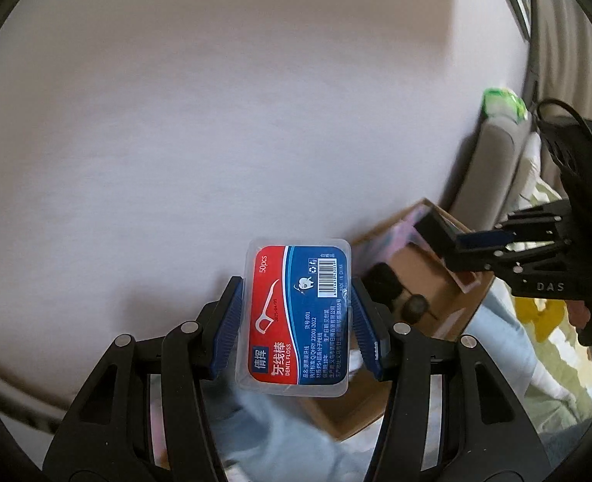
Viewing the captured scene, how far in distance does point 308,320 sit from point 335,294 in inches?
0.66

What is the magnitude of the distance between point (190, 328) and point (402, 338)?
0.075 metres

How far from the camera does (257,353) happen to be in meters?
0.096

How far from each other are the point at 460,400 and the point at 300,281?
0.272ft

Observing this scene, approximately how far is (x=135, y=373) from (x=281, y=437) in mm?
260

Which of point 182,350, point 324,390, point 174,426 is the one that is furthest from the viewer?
point 324,390

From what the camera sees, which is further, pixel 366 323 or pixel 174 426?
pixel 366 323

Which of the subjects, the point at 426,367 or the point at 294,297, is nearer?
the point at 426,367

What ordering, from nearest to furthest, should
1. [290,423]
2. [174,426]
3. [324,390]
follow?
[174,426] → [324,390] → [290,423]

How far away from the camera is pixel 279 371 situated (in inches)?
3.64

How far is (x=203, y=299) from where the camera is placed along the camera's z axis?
224 millimetres

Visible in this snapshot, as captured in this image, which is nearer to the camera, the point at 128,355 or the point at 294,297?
the point at 128,355

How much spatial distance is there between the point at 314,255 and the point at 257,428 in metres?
0.260

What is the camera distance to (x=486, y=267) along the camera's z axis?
182mm

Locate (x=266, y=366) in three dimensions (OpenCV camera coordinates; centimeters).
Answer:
(-1.3, 5.6, 9.4)

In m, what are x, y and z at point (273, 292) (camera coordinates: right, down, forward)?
(-0.010, 0.024, 0.106)

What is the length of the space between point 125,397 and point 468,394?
3.91 inches

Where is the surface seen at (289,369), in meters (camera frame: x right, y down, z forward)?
(-0.003, 0.057, 0.093)

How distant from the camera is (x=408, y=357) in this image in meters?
0.062

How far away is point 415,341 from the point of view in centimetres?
6.9

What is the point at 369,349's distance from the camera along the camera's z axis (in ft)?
0.250

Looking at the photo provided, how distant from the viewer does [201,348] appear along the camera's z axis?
0.070m

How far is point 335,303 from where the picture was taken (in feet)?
0.335
